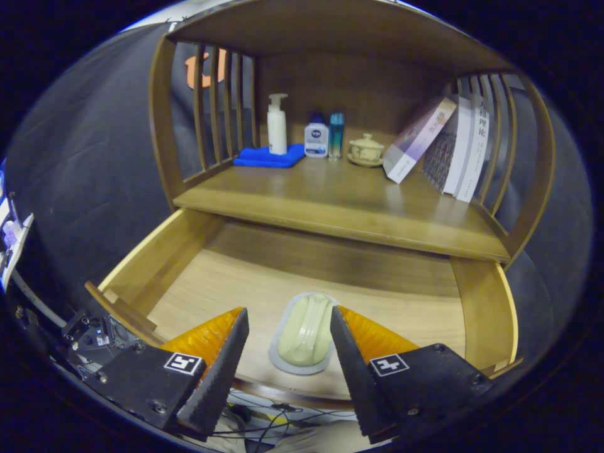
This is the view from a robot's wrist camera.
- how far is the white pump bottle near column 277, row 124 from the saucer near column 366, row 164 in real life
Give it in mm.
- Looks like 232 mm.
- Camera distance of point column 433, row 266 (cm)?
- 32.0 cm from the camera.
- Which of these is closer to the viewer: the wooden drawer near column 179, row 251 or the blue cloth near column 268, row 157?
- The wooden drawer sits closer.
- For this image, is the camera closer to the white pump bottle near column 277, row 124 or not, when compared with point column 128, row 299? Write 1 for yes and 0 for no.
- 0
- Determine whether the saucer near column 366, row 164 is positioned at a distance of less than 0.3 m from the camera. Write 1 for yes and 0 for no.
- 0
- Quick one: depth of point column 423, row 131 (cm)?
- It's about 27.8 cm away.
